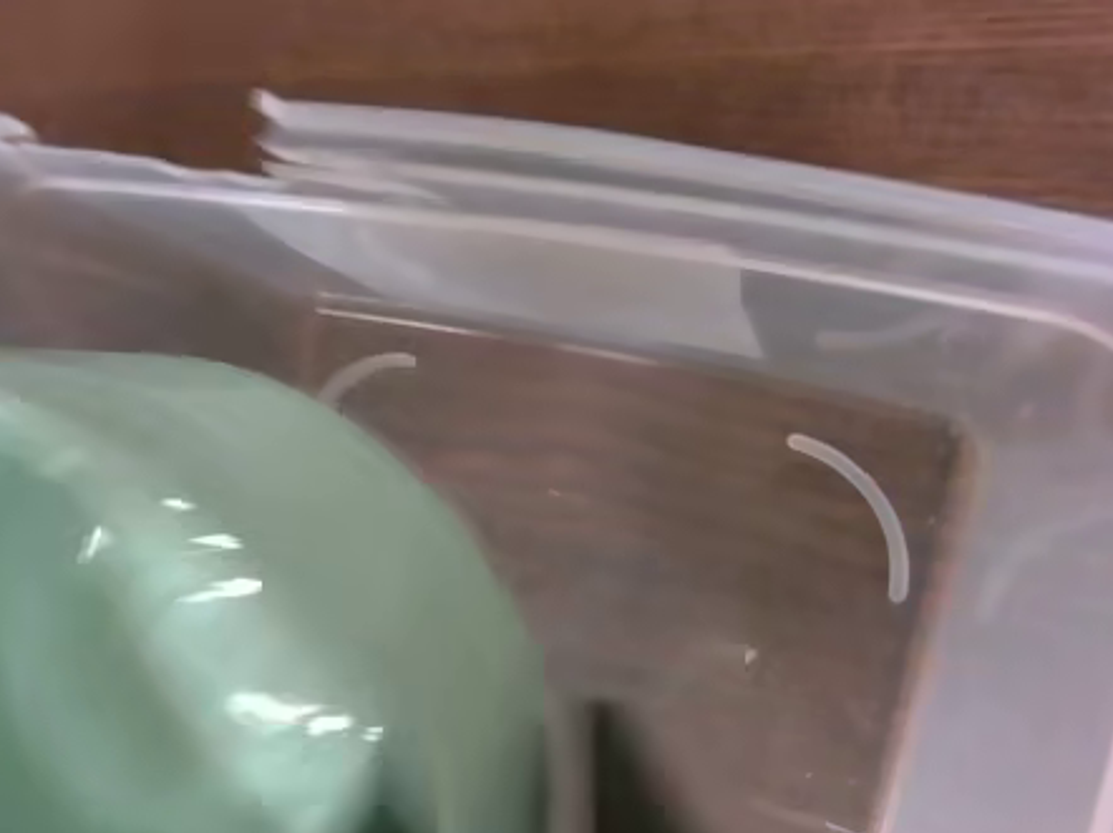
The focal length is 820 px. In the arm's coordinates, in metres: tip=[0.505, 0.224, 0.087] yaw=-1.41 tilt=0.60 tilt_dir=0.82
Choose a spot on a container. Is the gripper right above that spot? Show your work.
Container: pixel (1071, 361)
Going straight down, the gripper lands at: (660, 621)
Gap right in the picture ≈ 0.077 m
Gap up in the picture ≈ 0.053 m
Picture right, in the arm's axes = (cos(yaw), sin(yaw)) = (cos(-1.41), sin(-1.41)) = (0.160, -0.987)
Picture up, in the arm's axes = (-sin(yaw), cos(yaw)) = (0.987, 0.160)
Move = gap right · picture right + gap up · picture up = 0.077 · (0.160, -0.987) + 0.053 · (0.987, 0.160) = (0.065, -0.068) m
Target = tip + move = (0.505, 0.224) + (0.065, -0.068) = (0.570, 0.156) m
Length of the move = √(0.065² + (-0.068)²) = 0.094 m
Lined up (within 0.02 m)? 0.094 ≥ 0.02, so no
